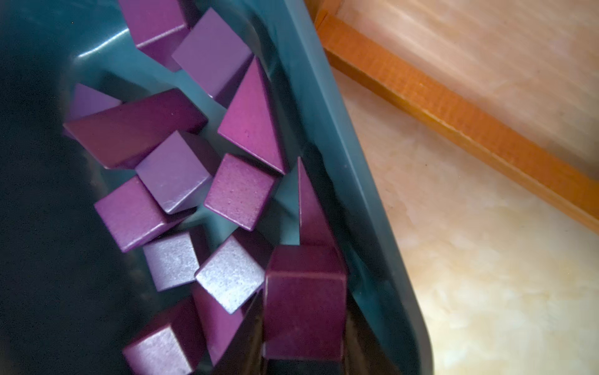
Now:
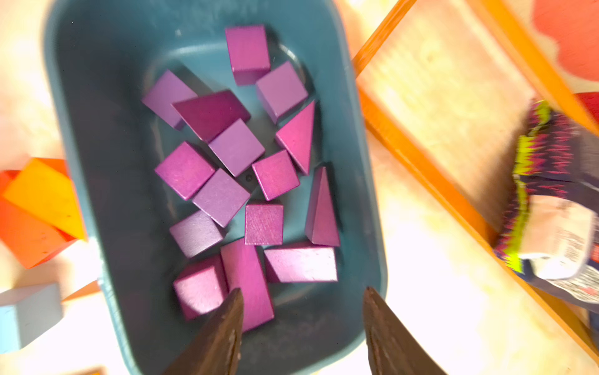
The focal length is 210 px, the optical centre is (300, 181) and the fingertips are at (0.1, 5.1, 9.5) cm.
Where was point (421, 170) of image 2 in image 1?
[476, 136]
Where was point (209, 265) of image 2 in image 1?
[164, 324]
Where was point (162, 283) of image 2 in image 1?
[115, 349]
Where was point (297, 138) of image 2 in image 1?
[249, 125]
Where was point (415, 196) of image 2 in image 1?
[474, 179]
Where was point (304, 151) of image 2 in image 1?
[266, 141]
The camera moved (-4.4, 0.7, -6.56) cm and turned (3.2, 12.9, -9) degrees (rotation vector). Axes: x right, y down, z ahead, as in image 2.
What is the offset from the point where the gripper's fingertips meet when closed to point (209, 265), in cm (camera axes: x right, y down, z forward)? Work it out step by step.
In image 1: (164, 324)
Lens distortion: small
Without the rotation = (164, 324) rotated by (-3.2, -12.9, 9) degrees = (45, 343)
Disparity in x = 45 - 209 = -164 px
Pixels from centre = 45 - 300 = -255 px
Depth = (focal length * move right - pixels from centre * move ahead) / disparity = (210 * (-4.4) - (-255) * (-6.56)) / (-164) = (-924 - 1672.8) / (-164) = -2596.8 / (-164) = 15.8 cm
Right of the camera ~ -6.9 cm
Down from the camera ~ 5.9 cm
From the fingertips = (right, down, depth) - fingertips = (-6.9, 5.9, 15.8) - (0.1, 5.1, 9.5) = (-7.0, 0.8, 6.3) cm
Would closing now pinch that exact spot? no
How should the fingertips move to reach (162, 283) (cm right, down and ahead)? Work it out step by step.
In image 1: (115, 349)
Lens distortion: small
Without the rotation = (115, 349) rotated by (-3.2, -12.9, 9) degrees = (-47, 380)
Disparity in x = -47 - 162 = -209 px
Pixels from centre = -47 - 300 = -347 px
Depth = (focal length * move right - pixels from centre * move ahead) / disparity = (210 * (-4.4) - (-347) * (-6.56)) / (-209) = (-924 - 2276.32) / (-209) = -3200.32 / (-209) = 15.3 cm
Right of the camera ~ -10.1 cm
Down from the camera ~ 7.0 cm
From the fingertips = (right, down, depth) - fingertips = (-10.1, 7.0, 15.3) - (0.1, 5.1, 9.5) = (-10.2, 1.9, 5.8) cm
Would closing now pinch that exact spot? no
